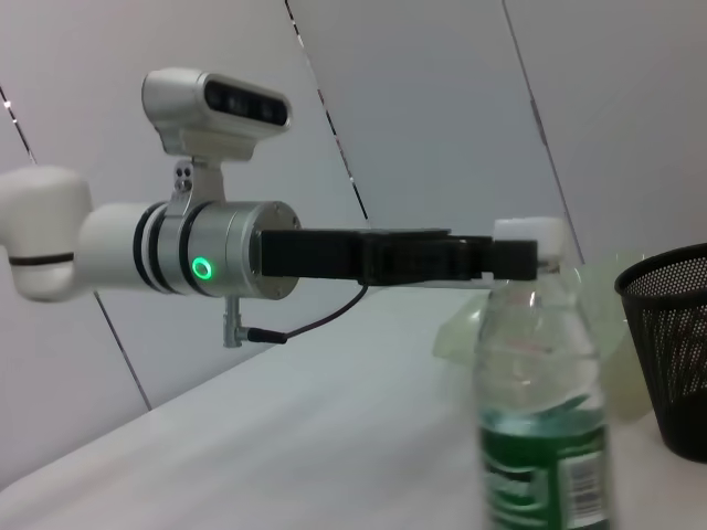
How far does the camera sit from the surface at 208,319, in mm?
about 950 millimetres

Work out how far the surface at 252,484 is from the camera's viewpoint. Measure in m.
about 0.567 metres

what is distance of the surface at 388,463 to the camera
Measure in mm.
about 516 millimetres

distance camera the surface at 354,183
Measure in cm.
about 102.9 centimetres

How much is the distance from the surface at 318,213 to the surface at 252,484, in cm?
about 51.9 centimetres

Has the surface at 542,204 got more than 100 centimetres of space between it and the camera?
no

